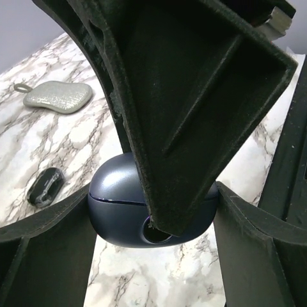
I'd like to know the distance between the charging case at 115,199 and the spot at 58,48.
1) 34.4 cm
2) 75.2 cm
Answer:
2)
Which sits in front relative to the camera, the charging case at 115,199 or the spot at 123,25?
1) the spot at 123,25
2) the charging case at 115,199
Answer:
1)
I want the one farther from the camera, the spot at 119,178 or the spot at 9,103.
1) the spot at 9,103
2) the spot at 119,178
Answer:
1)
